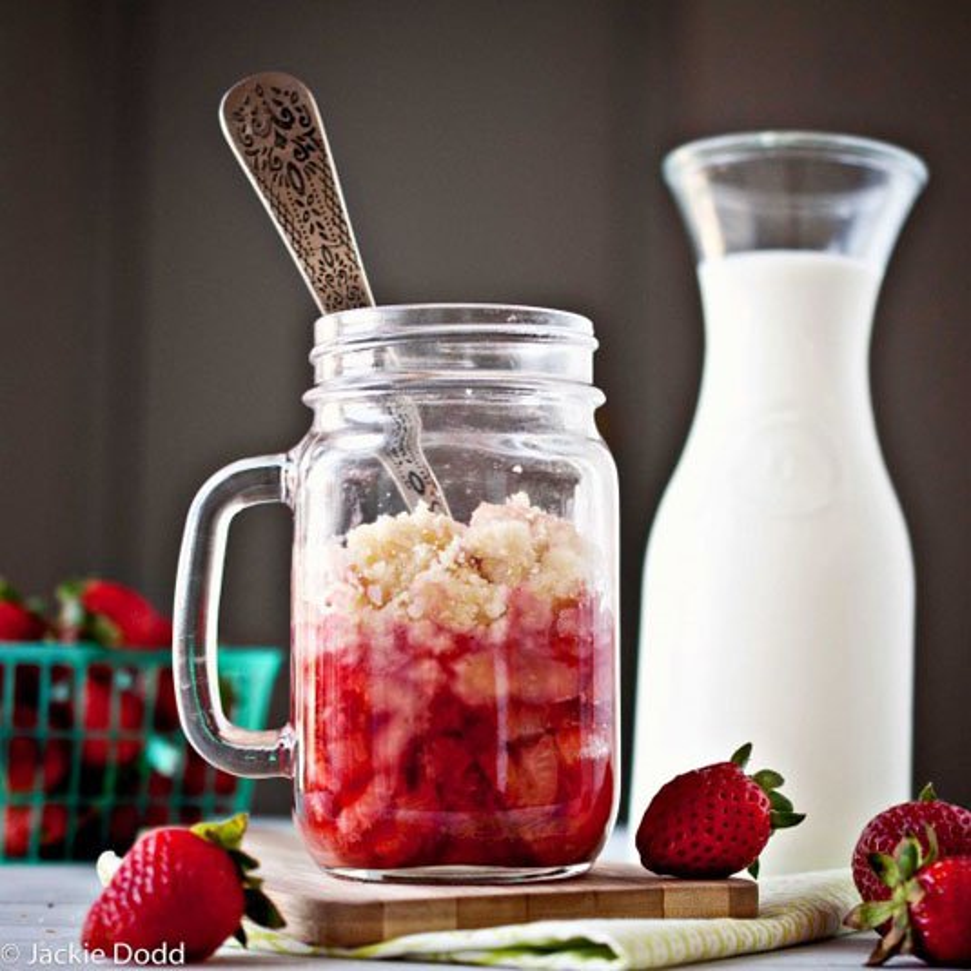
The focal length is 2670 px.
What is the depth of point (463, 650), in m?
0.593
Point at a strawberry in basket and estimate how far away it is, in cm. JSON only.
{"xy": [111, 616], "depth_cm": 81.2}
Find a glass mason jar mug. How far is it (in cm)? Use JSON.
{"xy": [436, 599], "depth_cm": 59.5}
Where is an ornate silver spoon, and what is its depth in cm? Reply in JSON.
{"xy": [318, 231], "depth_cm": 62.6}
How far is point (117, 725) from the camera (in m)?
0.788
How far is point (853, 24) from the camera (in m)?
1.053
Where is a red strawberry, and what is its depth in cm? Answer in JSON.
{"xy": [180, 893], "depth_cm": 55.2}
